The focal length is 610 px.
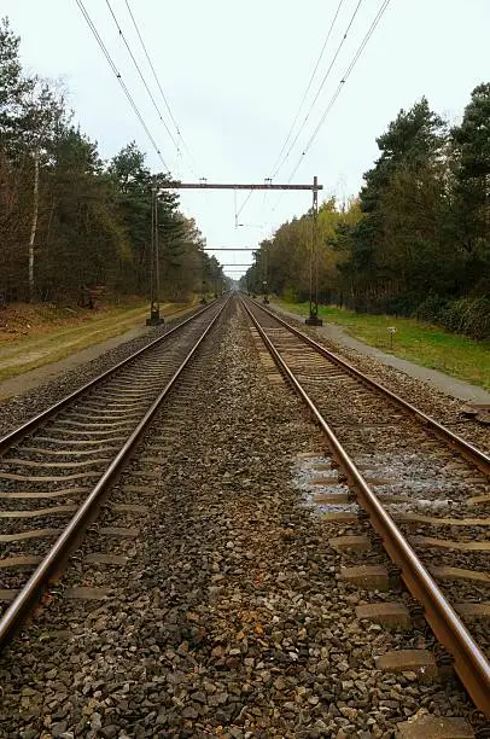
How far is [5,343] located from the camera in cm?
2381

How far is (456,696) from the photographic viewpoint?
310 centimetres

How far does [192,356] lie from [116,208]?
38621 millimetres

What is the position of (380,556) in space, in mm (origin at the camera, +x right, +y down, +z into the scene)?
(1054, 1448, 4723)

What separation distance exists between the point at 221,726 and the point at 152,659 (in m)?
0.66

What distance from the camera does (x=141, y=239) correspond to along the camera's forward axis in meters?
59.4

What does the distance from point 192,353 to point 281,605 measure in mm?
15140

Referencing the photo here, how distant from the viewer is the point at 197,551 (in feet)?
16.0

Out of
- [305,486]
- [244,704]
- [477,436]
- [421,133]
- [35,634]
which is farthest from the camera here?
[421,133]

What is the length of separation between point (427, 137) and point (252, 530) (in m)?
39.6

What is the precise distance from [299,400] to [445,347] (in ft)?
44.4

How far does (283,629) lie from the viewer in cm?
376

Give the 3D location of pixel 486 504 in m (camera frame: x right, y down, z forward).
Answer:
(2.36, 1.31, 5.93)

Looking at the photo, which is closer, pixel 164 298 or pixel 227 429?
pixel 227 429

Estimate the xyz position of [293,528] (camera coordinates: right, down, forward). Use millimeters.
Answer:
(430, 1396, 5352)

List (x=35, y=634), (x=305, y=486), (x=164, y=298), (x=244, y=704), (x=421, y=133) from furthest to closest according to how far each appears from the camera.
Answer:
(x=164, y=298) → (x=421, y=133) → (x=305, y=486) → (x=35, y=634) → (x=244, y=704)

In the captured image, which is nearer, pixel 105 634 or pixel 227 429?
pixel 105 634

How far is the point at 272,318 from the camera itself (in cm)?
4125

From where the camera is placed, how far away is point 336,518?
5.52 metres

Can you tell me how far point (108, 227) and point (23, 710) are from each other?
141 feet

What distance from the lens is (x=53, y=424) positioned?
30.6ft

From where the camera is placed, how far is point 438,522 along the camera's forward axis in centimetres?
545

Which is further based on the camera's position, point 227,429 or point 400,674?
point 227,429
